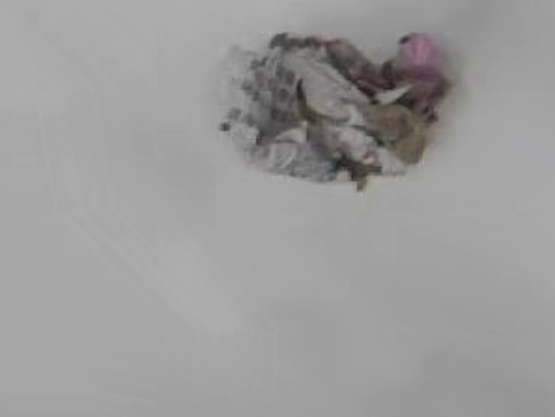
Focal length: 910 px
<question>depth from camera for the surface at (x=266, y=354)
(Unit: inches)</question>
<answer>9.9 inches.</answer>
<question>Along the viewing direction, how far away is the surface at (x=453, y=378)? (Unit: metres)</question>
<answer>0.241 metres.</answer>
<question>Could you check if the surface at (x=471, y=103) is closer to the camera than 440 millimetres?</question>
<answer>Yes.</answer>
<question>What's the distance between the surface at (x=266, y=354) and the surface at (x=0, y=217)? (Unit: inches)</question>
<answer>3.3 inches.</answer>
